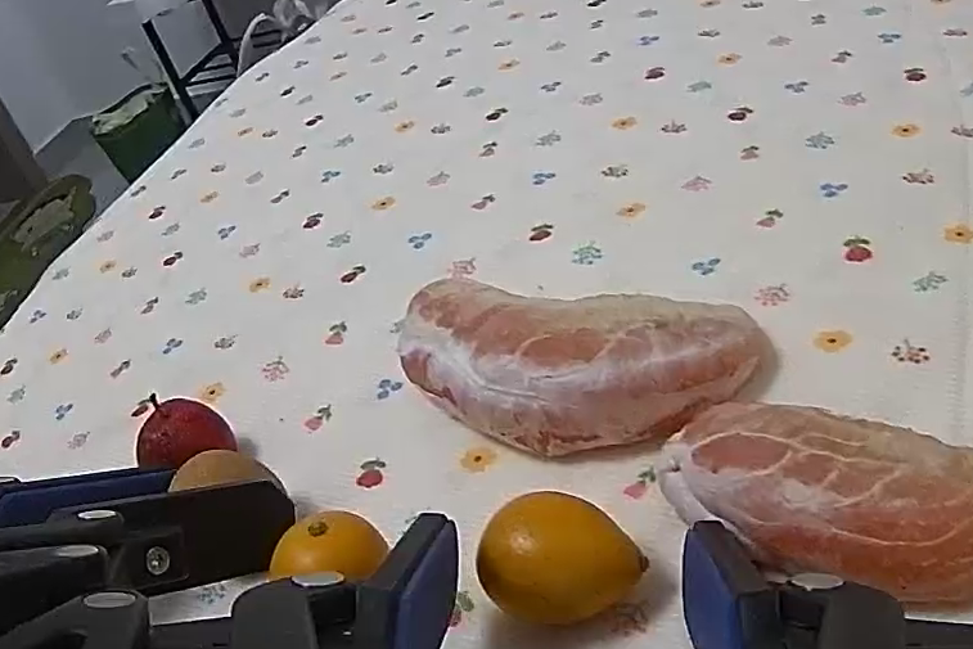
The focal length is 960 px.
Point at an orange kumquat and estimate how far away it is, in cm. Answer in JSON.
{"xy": [561, 557], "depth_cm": 15.7}
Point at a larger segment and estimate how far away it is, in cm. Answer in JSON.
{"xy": [579, 366], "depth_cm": 19.0}
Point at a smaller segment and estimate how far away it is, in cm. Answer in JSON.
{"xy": [869, 500], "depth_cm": 14.5}
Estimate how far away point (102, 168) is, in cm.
230.9
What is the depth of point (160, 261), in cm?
31.9
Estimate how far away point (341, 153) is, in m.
0.340
